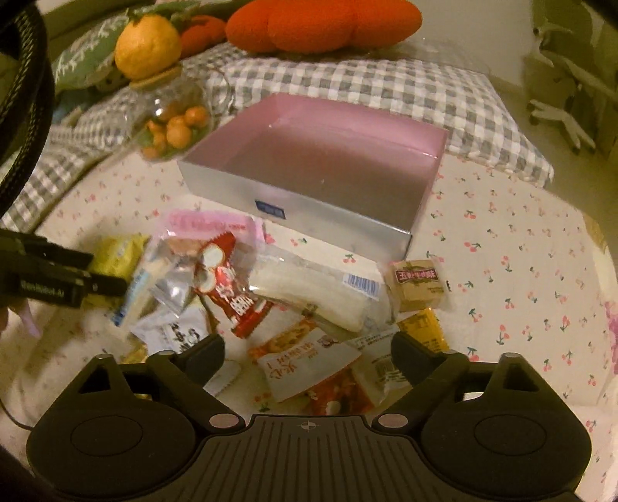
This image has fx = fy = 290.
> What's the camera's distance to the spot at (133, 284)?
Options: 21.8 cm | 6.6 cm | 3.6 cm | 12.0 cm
21.8 cm
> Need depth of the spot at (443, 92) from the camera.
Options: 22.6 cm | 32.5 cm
32.5 cm
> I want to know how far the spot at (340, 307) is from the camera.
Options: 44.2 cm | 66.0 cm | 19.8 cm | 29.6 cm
19.8 cm
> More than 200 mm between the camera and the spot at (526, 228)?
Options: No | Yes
Yes
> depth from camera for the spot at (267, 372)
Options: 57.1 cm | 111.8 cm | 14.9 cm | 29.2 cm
14.9 cm
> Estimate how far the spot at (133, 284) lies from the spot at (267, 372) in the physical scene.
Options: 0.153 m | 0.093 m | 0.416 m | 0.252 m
0.153 m
